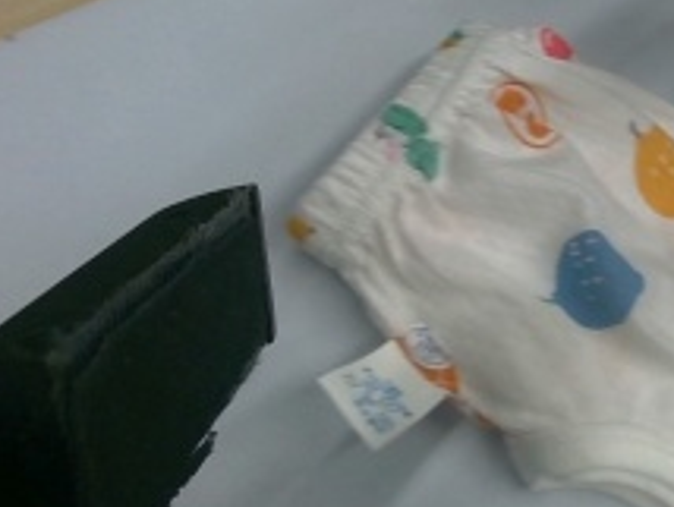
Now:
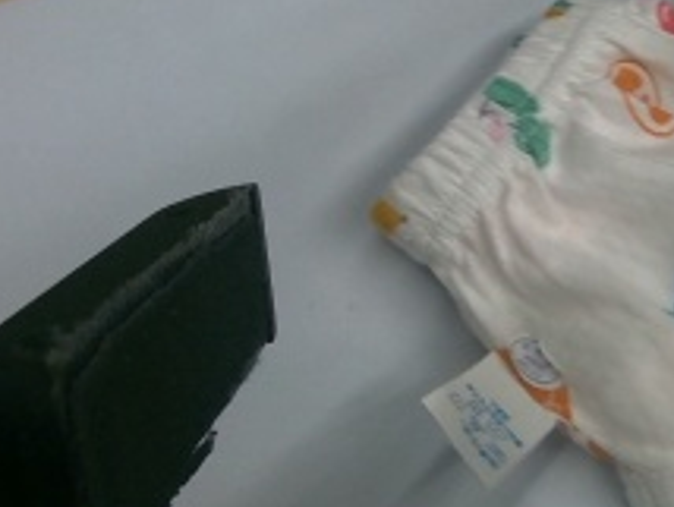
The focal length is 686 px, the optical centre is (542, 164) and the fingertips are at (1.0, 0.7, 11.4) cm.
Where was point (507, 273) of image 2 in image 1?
[401, 272]
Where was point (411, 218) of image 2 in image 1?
[318, 230]
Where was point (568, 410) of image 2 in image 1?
[456, 386]
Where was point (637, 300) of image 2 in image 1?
[514, 290]
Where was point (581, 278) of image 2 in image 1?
[463, 273]
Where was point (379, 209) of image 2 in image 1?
[292, 223]
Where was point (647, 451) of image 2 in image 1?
[522, 417]
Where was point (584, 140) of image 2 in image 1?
[467, 155]
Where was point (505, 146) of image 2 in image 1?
[397, 164]
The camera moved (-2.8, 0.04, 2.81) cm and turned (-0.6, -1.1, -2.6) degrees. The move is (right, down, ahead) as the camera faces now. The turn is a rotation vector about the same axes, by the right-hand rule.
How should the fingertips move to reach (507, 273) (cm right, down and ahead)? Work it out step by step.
Same point in image 1: (401, 272)
Lens distortion: small
Corrected for the turn = (401, 272) rotated by (0.6, 1.1, 2.6) degrees = (410, 258)
Parallax in x = 410 - 507 = -97 px
Pixels from centre = 410 - 542 = -132 px
Depth = (focal length * move right - pixels from centre * move ahead) / parallax = (686 * (-2.8) - (-132) * 2.81) / (-97) = (-1920.8 - (-370.92)) / (-97) = -1549.88 / (-97) = 16.0 cm
Right of the camera = (x - centre x) * depth / focal length = (507 - 542) * 16.0 / 686 = -0.8 cm
Down from the camera = (y - centre y) * depth / focal length = (273 - 164) * 16.0 / 686 = 2.5 cm
From the fingertips = (right, down, depth) - fingertips = (-0.8, 2.5, 16.0) - (1.0, 0.7, 11.4) = (-1.8, 1.8, 4.6) cm
If I closed now, would that point be between the fingertips? no
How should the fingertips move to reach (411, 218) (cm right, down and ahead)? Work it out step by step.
Same point in image 1: (318, 230)
Lens distortion: small
Corrected for the turn = (318, 230) rotated by (0.6, 1.1, 2.6) degrees = (330, 213)
Parallax in x = 330 - 411 = -81 px
Pixels from centre = 330 - 542 = -212 px
Depth = (focal length * move right - pixels from centre * move ahead) / parallax = (686 * (-2.8) - (-212) * 2.81) / (-81) = (-1920.8 - (-595.72)) / (-81) = -1325.08 / (-81) = 16.4 cm
Right of the camera = (x - centre x) * depth / focal length = (411 - 542) * 16.4 / 686 = -3.1 cm
Down from the camera = (y - centre y) * depth / focal length = (218 - 164) * 16.4 / 686 = 1.3 cm
From the fingertips = (right, down, depth) - fingertips = (-3.1, 1.3, 16.4) - (1.0, 0.7, 11.4) = (-4.1, 0.6, 5.0) cm
If I closed now, would that point be between the fingertips? no
